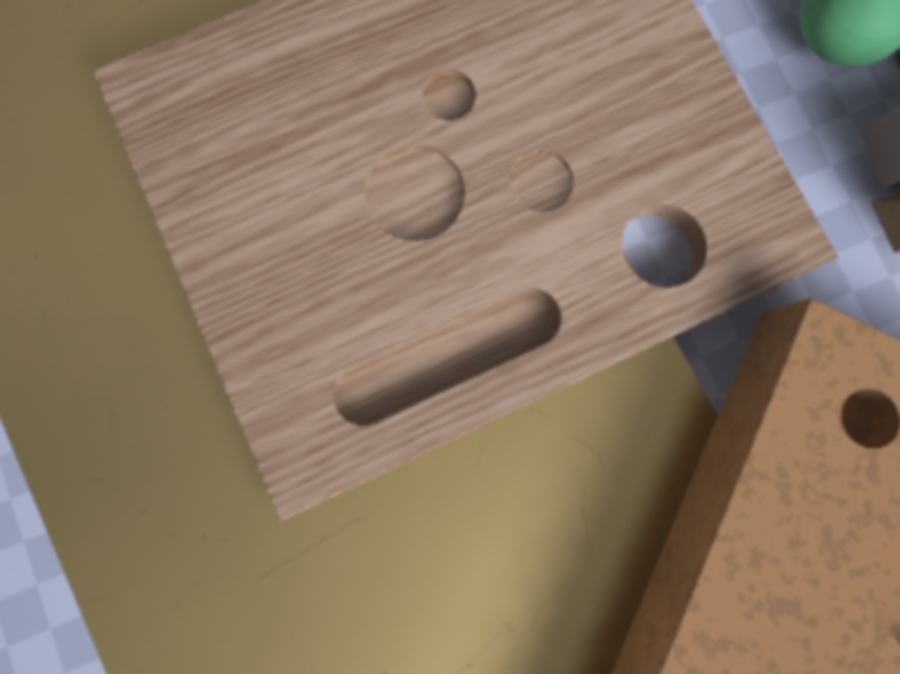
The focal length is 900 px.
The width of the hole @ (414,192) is 3.7 cm.
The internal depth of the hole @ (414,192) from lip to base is 0.5 cm.
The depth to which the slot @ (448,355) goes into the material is 1.1 cm.
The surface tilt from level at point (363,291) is 0 degrees.
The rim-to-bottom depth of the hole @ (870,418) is 1.7 cm.
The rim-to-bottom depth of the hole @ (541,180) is 0.4 cm.
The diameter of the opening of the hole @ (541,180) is 2.4 cm.
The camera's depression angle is 83 degrees.
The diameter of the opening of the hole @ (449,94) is 2.0 cm.
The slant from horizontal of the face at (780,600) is 0 degrees.
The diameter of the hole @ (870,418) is 1.9 cm.
